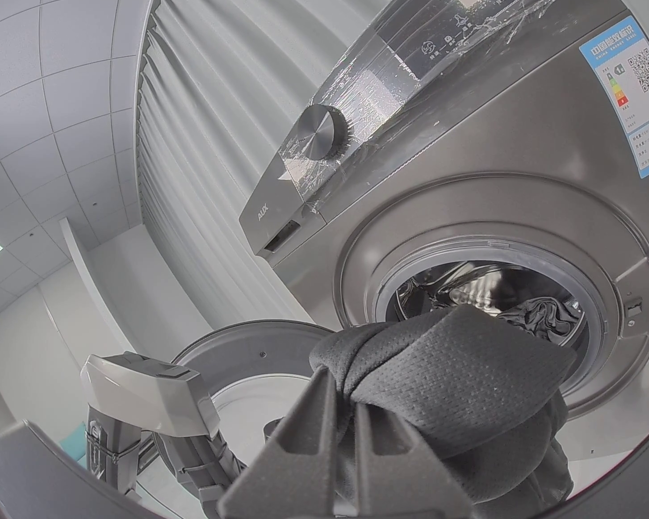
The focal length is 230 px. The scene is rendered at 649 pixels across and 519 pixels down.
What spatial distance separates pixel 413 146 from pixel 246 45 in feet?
3.495

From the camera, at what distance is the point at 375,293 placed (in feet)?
1.057

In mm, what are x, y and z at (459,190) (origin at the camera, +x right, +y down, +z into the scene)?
(123, -62, 186)

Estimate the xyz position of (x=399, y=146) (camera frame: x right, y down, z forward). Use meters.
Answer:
(0.067, -0.102, 0.190)

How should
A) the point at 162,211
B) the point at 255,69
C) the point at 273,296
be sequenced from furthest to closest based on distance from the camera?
the point at 162,211 → the point at 273,296 → the point at 255,69

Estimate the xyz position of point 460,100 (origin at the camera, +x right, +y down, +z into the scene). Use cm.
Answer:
(10.4, -12.2, 13.7)

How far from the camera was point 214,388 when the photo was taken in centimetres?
32.9

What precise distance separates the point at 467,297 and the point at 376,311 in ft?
1.286

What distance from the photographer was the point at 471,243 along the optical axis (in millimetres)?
203

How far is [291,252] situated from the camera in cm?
38.8

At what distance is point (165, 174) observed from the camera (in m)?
1.885

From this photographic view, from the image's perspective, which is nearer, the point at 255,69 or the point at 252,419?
the point at 252,419

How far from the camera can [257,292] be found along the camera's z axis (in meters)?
1.765

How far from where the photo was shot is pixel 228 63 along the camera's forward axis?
83.7cm

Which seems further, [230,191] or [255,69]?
[230,191]

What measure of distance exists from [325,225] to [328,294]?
14.0 cm

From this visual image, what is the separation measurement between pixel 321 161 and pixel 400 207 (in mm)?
101

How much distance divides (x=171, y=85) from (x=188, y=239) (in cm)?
147.0

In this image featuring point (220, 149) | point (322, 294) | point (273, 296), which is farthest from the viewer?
point (273, 296)

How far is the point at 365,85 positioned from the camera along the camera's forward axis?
0.175 meters

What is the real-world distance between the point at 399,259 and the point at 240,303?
82.40 inches

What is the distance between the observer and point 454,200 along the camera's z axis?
19.4 cm

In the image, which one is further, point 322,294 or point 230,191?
point 230,191
